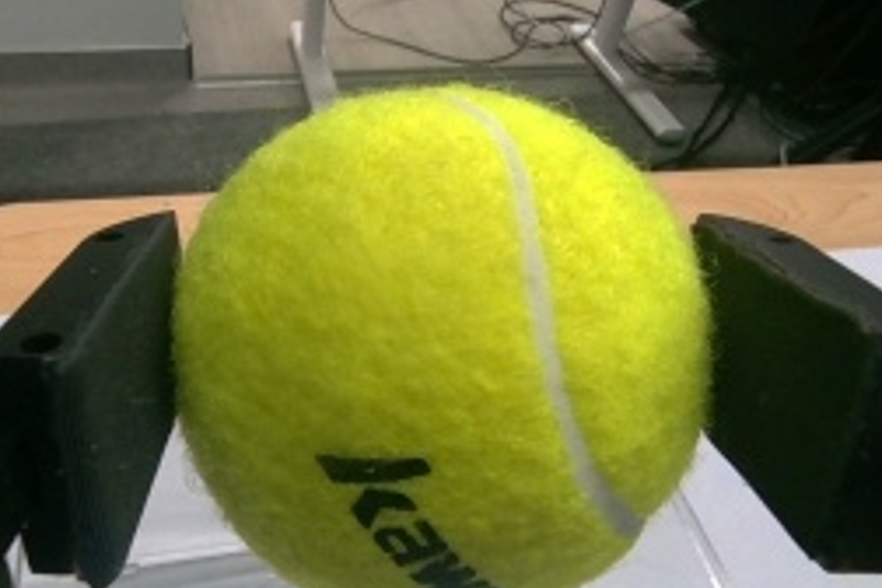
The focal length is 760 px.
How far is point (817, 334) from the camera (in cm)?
8.3
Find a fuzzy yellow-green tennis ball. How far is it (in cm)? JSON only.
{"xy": [439, 348], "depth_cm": 7.8}
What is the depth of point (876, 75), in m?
1.555
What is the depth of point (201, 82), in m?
1.737
